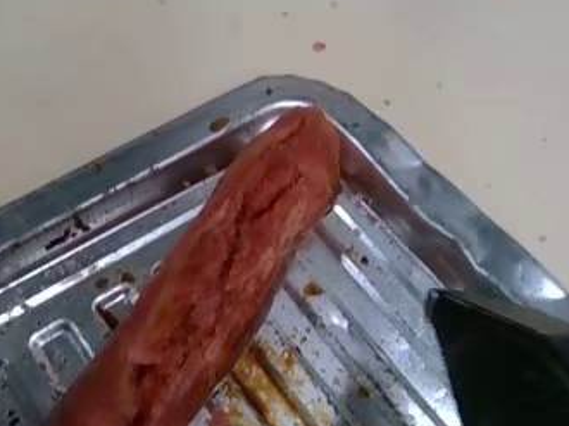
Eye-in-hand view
### The point at x=356, y=121 or the point at x=380, y=16: which one is farther away from the camera?
the point at x=380, y=16

### how much deeper in the frame is the point at x=37, y=90 than the point at x=90, y=178
Don't use digits.
twenty-three millimetres

### What's the straight distance from the point at x=380, y=16 over to the point at x=356, y=121? Don't use digits.
forty-three millimetres

### The point at x=435, y=85 closer than the point at x=100, y=216? Yes or no?
no

